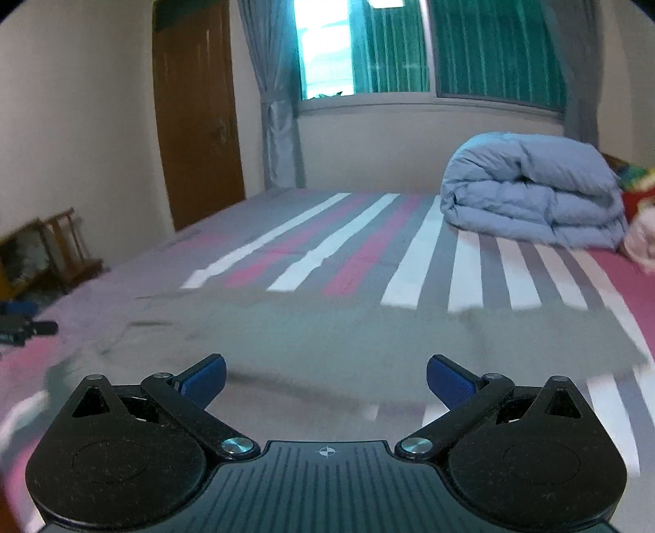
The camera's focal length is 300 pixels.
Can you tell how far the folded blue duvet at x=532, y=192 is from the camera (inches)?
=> 24.9 inches
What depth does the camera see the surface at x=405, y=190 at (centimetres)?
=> 161.1 centimetres
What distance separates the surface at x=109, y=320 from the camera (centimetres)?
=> 47.0 centimetres
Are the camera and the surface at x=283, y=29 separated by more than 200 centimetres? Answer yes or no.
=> no
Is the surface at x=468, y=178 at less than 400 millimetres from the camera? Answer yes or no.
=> no
